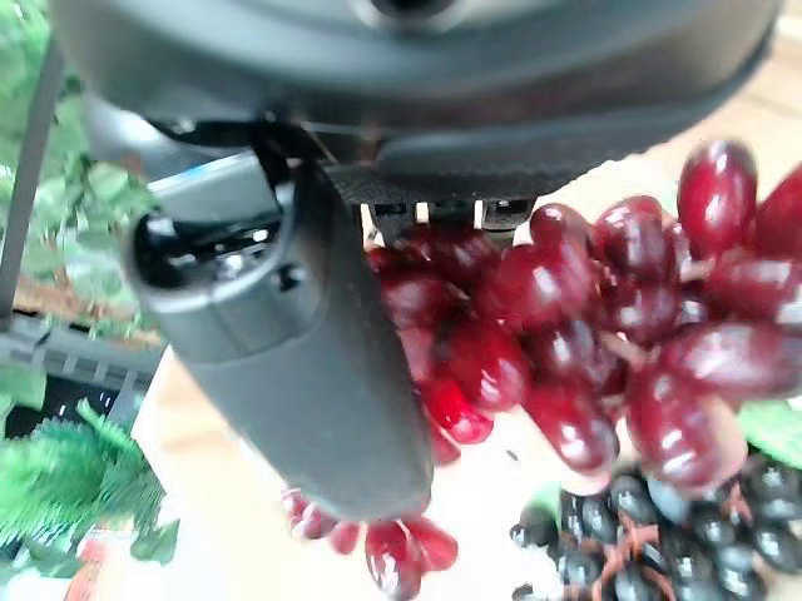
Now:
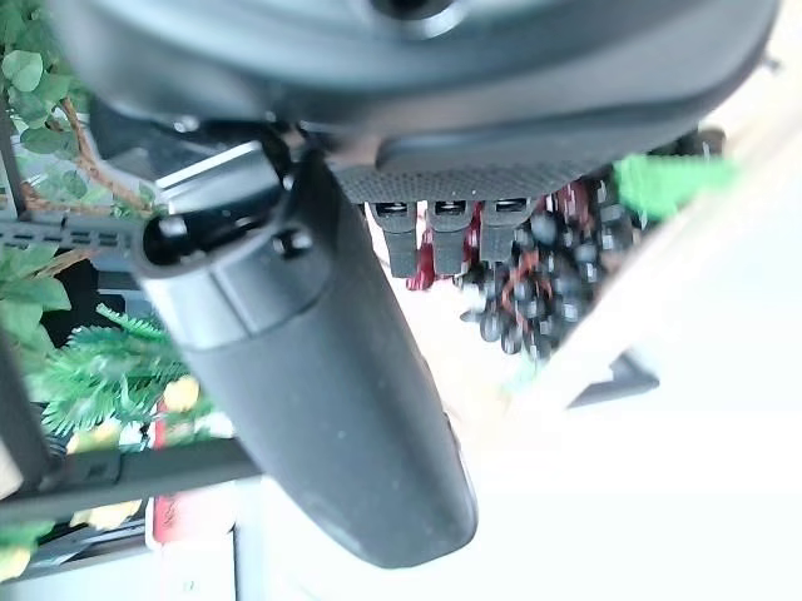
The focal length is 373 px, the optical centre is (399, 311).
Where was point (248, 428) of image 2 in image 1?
on the gripper
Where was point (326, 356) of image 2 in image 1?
moved
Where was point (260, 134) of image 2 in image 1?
on the gripper
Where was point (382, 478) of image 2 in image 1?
moved
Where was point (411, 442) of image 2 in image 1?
moved
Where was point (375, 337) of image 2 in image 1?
moved
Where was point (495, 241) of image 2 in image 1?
moved
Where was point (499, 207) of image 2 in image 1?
on the gripper
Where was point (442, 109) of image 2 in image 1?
moved
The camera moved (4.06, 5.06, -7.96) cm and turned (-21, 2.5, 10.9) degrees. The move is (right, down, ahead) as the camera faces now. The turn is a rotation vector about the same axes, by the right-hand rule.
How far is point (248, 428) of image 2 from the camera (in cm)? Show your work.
Match in image 1: it moves with the camera, so can't triangulate
Depth by eye ~ 6.7 cm
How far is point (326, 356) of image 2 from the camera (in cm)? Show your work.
Match in image 1: it moved, so can't triangulate
Depth by eye ~ 6.0 cm
